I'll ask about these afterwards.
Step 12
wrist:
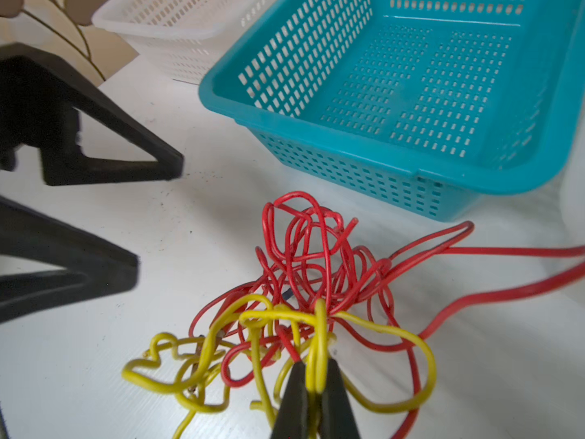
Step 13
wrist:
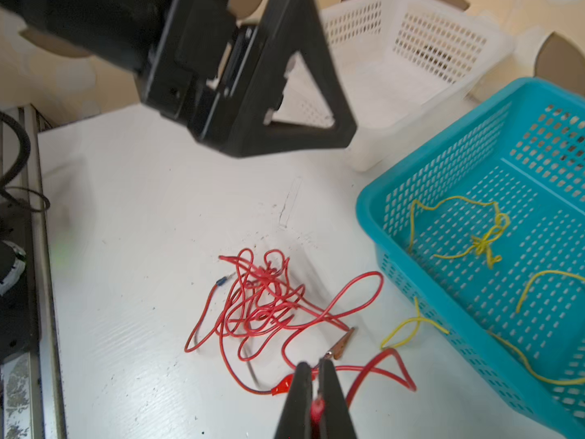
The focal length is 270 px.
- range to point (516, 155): 0.39 m
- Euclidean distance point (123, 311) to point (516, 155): 0.56 m
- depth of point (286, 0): 0.10 m
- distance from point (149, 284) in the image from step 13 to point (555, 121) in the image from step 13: 0.55 m
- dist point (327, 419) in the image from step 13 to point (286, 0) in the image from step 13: 0.12 m
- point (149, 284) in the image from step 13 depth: 0.33 m
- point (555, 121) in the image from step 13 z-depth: 0.34 m
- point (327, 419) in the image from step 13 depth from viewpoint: 0.06 m
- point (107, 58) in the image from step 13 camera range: 0.13 m
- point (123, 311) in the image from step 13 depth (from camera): 0.32 m
